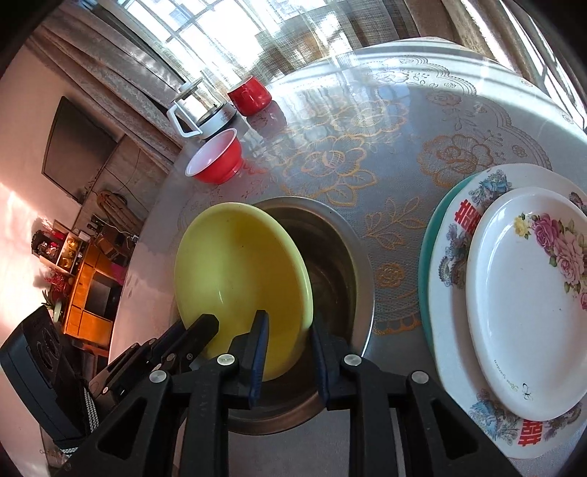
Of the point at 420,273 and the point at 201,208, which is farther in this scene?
the point at 201,208

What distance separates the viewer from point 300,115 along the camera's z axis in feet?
1.17

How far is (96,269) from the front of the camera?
74.45 inches

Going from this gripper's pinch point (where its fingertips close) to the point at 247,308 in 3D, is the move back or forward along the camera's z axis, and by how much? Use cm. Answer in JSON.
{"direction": "forward", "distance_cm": 3.4}

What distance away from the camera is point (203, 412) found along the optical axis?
50 millimetres

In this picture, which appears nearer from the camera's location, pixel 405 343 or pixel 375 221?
pixel 405 343

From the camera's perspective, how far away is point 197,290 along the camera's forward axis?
0.541ft

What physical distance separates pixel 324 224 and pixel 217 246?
0.08 m

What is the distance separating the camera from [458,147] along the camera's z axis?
0.559 feet

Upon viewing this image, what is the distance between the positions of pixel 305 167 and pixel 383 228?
14.0 cm

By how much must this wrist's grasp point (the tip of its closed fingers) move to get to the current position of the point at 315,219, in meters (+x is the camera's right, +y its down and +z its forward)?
(0.017, -0.062, 0.025)

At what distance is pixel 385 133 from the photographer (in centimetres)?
23.1

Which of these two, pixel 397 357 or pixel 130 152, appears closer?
pixel 397 357

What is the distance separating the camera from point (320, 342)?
0.09 metres

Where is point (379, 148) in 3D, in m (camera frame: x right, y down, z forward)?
(0.106, -0.125, 0.225)

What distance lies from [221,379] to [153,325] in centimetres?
29.5

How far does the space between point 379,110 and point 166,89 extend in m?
0.97

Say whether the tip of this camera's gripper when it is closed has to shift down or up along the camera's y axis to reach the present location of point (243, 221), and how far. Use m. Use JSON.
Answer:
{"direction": "up", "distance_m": 0.060}

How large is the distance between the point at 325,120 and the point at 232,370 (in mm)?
355

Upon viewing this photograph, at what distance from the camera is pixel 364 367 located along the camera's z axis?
72mm

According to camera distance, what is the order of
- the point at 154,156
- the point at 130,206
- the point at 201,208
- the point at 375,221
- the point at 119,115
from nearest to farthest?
the point at 375,221 → the point at 201,208 → the point at 119,115 → the point at 154,156 → the point at 130,206

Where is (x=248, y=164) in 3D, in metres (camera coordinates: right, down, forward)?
(-0.068, -0.152, 0.350)

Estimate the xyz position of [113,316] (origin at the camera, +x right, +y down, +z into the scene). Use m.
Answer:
(-2.251, 0.776, 2.172)

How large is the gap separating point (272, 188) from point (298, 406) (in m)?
0.25

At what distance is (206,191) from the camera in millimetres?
384

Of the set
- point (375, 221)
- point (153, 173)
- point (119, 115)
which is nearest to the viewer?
point (375, 221)

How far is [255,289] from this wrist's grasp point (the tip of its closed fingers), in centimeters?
4.1
